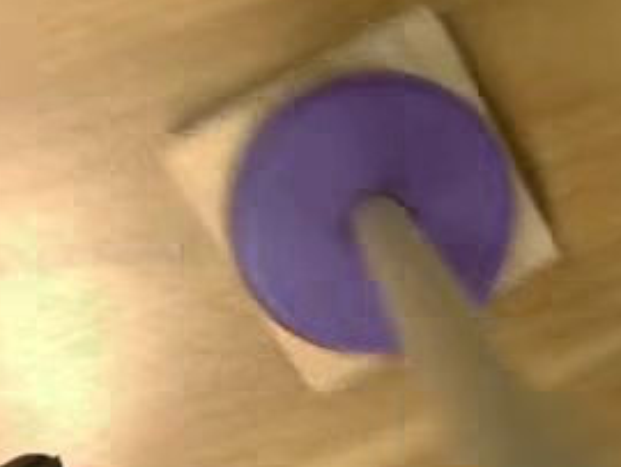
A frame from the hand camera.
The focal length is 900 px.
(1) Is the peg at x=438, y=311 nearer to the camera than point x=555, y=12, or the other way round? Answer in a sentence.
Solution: I'd say the peg at x=438, y=311.
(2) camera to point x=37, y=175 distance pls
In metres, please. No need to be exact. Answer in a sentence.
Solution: Its depth is about 0.27 m.
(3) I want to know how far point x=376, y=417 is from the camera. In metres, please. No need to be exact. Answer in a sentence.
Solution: That's 0.29 m.
